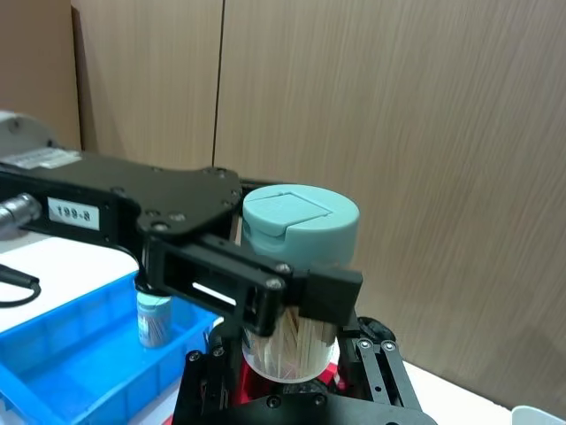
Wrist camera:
Operator: Who's closer to the camera, pixel x=417, y=352 or pixel x=27, y=383?
Robot: pixel x=27, y=383
Operator: distance camera pixel x=91, y=24
[centimeters] Digits only.
Robot: 73.9
Operator: Give the depth of pixel x=309, y=94 relative to the camera. [centimeters] Digits only.
Robot: 54.5
